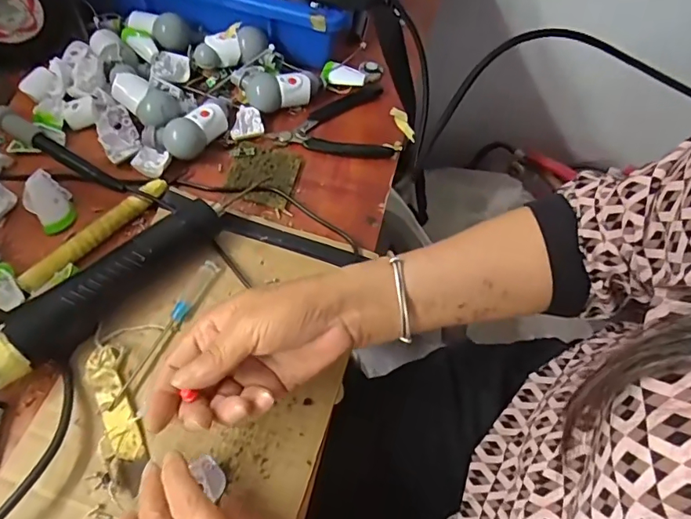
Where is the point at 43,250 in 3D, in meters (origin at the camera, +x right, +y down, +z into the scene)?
(-0.245, -0.007, 0.405)

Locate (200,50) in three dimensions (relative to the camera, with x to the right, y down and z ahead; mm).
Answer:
(-138, -198, 474)

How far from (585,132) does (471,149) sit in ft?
0.691

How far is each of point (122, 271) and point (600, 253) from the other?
334mm

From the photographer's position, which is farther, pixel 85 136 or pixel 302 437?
pixel 85 136

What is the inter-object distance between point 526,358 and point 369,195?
224 millimetres

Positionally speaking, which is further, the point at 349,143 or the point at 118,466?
the point at 349,143

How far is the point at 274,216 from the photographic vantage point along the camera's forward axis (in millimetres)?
437

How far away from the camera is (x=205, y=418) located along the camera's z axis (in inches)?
11.19

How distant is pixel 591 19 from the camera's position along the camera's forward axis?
0.777 m

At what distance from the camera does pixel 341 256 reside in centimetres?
41.7

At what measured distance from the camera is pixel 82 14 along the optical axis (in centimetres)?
48.9

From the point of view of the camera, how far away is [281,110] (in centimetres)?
49.2

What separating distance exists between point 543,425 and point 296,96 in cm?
35.4

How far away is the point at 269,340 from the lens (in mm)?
297

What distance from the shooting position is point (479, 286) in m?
0.343

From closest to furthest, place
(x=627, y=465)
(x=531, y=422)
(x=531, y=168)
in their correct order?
(x=627, y=465), (x=531, y=422), (x=531, y=168)

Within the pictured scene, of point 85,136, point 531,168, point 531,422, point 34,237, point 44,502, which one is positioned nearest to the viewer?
point 44,502

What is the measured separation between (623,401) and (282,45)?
44.2 centimetres

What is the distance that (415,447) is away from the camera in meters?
0.479

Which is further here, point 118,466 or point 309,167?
point 309,167

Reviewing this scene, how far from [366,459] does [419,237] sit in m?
0.321

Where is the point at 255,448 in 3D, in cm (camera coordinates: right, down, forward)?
(-6.2, 13.1, 34.6)
